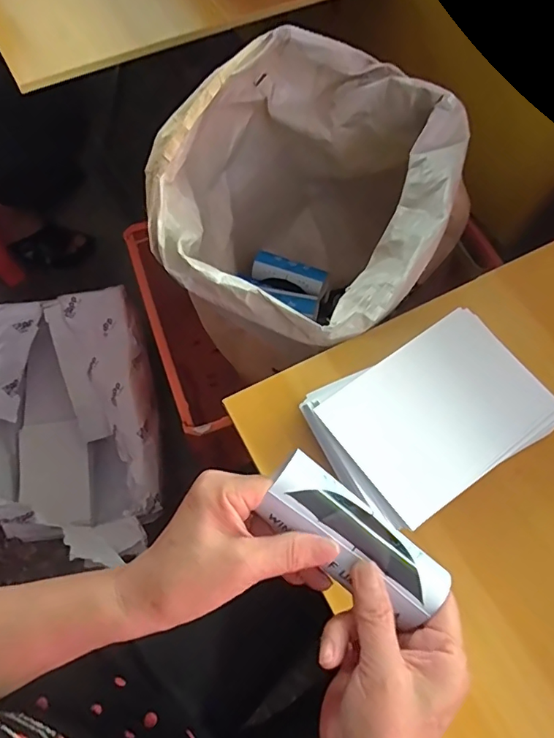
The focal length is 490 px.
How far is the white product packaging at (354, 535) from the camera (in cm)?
29.0
